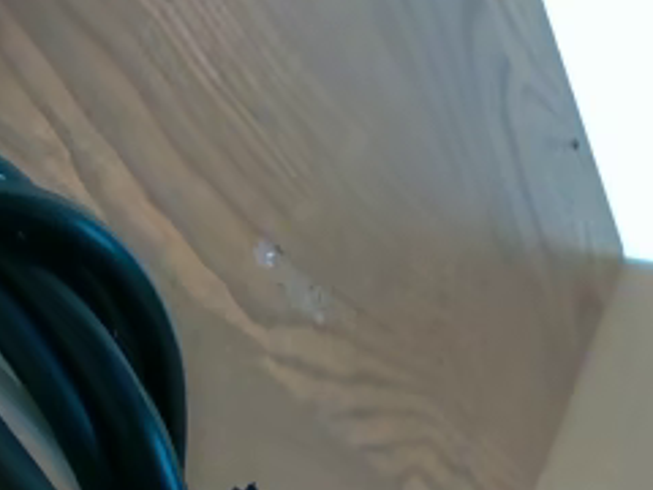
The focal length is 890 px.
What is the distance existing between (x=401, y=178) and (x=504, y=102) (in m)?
0.140

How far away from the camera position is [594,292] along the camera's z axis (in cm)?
89.4

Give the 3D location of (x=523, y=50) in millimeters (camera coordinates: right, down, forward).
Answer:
(133, -136, 655)

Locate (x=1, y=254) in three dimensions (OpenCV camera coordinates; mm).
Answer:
(-32, 1, 83)

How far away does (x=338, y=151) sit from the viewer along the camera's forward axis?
483 mm

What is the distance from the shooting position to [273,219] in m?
0.445

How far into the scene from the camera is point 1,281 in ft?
0.269

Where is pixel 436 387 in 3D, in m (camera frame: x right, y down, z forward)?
(0.072, 0.099, 0.645)

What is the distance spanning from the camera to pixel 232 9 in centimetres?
39.1

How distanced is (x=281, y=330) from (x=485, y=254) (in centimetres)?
24.3

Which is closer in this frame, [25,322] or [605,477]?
[25,322]

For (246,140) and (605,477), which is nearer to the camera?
(246,140)

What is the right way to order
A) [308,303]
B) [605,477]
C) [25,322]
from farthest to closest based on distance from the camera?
1. [605,477]
2. [308,303]
3. [25,322]

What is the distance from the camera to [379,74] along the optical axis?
0.502 meters

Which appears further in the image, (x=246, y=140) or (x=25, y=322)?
(x=246, y=140)

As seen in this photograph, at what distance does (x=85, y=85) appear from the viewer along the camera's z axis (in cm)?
32.8

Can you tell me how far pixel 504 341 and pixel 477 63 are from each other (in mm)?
237

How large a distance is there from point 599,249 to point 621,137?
13.7 cm

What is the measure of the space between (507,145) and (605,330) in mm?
321

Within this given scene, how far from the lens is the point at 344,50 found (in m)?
0.469

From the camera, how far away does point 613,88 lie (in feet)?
2.402

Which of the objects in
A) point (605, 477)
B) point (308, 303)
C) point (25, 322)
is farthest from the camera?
point (605, 477)

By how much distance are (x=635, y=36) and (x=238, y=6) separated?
38.0cm
